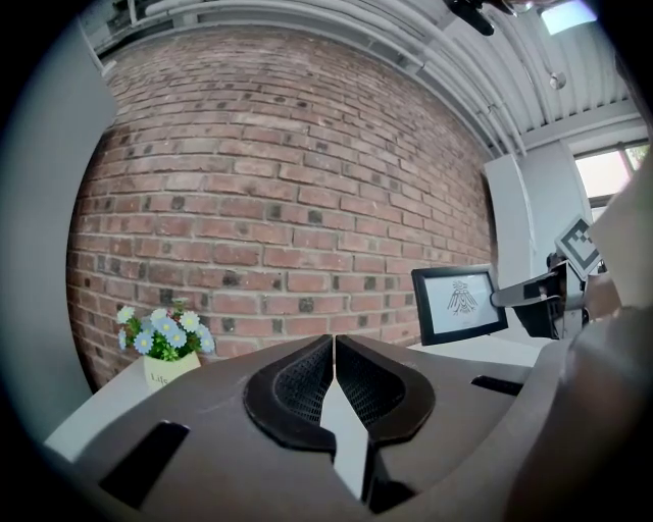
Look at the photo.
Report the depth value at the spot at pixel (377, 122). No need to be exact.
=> approximately 486 mm
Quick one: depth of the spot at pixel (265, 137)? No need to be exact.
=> approximately 351 mm
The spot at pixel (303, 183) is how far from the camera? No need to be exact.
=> approximately 390 mm
